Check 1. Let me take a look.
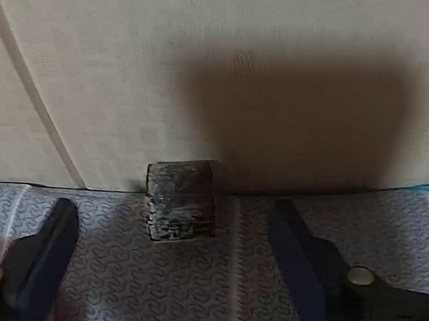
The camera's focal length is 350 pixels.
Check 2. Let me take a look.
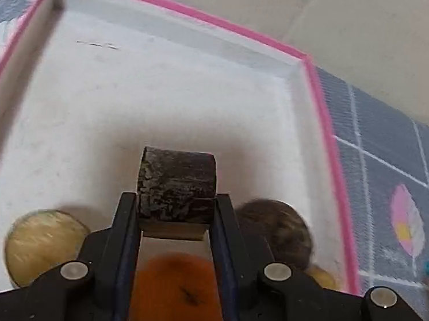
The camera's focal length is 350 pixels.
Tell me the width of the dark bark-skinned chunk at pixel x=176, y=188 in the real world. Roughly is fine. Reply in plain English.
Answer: I'd estimate 25mm.
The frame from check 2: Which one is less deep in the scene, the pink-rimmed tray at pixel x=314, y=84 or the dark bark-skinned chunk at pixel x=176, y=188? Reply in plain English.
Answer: The dark bark-skinned chunk is nearer the lens.
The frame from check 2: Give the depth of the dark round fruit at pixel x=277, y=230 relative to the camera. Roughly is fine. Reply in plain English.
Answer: Somewhere near 152mm.
